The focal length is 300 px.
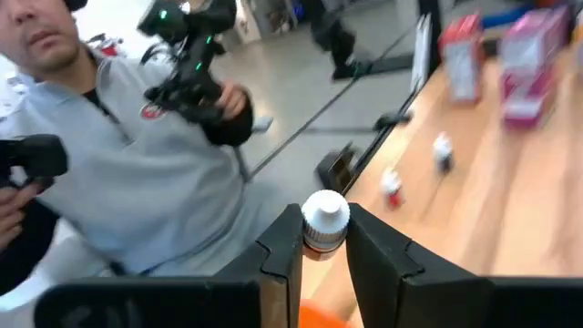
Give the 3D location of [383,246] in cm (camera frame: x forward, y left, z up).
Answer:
(7.1, -2.2, -1.9)

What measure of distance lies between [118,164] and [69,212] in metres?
0.145

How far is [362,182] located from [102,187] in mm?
557

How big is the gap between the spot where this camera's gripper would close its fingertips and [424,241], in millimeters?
235

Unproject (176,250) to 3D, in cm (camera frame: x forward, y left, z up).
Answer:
(73.4, 29.1, -21.2)

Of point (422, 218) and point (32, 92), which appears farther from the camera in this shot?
point (32, 92)

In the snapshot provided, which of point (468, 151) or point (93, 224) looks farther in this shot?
point (93, 224)

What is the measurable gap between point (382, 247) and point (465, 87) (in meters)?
0.486

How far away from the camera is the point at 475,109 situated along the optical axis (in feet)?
1.499

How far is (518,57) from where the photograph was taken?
33.6 centimetres

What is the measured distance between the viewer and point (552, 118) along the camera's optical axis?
374mm

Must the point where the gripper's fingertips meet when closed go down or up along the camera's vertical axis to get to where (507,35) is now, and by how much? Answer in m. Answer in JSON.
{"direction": "up", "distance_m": 0.167}

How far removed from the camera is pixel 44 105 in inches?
23.47

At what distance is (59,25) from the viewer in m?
0.526

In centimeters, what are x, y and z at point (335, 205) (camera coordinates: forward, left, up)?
(9.6, -1.4, -1.3)

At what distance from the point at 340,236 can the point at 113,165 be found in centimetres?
67.8

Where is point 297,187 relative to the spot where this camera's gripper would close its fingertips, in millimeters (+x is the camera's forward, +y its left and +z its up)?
(1908, -24, -130)

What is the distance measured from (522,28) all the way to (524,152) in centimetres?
14.2

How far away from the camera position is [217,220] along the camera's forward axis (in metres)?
0.800

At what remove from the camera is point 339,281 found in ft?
0.984

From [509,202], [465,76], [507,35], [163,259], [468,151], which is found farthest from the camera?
[163,259]

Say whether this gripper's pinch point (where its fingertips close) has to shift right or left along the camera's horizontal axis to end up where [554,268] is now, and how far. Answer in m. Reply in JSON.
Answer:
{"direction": "right", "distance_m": 0.199}

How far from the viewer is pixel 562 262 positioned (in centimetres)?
23.4

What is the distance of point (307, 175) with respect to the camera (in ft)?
6.849

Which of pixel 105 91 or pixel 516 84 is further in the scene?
pixel 105 91

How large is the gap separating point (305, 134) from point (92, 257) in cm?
211.2

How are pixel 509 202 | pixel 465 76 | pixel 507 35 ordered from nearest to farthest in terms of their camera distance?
pixel 509 202, pixel 507 35, pixel 465 76
